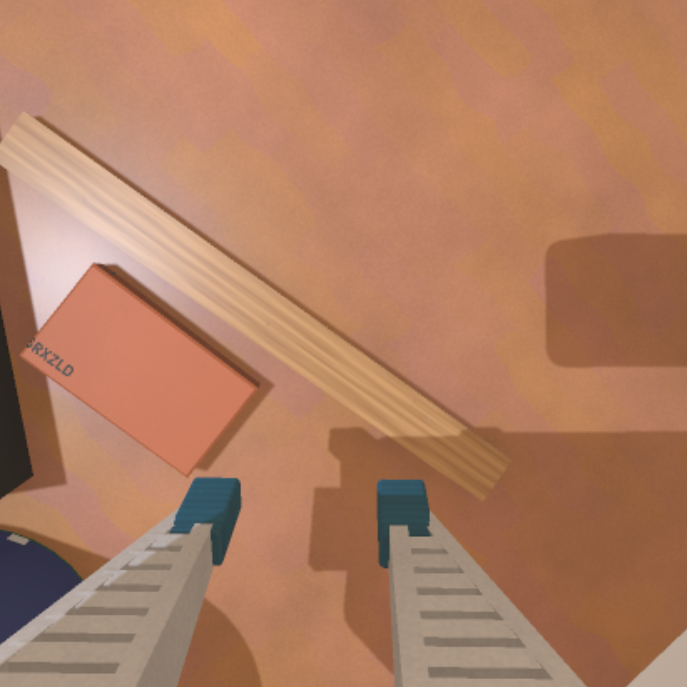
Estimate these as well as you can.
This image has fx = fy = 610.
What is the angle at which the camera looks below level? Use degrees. About 83 deg.
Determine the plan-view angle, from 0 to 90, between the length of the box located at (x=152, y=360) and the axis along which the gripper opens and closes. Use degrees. About 38 deg.
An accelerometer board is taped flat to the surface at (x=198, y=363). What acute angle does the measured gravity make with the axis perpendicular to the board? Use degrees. About 0 deg.
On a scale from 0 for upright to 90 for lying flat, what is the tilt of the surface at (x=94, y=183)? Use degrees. About 90 deg.
